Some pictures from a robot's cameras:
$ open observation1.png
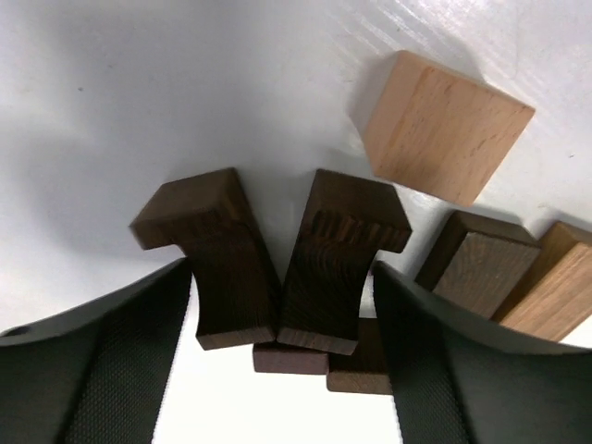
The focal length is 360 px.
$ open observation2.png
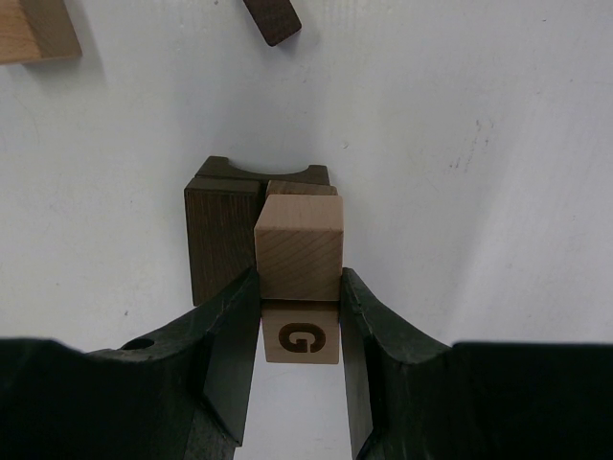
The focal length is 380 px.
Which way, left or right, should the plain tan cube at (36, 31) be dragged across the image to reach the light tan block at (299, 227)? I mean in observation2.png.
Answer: Right
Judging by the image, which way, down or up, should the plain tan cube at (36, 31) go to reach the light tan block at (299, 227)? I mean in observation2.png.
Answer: Down
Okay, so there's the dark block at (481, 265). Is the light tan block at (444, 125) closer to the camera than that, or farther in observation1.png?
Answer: Closer
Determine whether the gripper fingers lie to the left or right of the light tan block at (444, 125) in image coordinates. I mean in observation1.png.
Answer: Left
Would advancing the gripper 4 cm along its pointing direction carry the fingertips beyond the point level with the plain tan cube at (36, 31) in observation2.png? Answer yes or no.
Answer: No
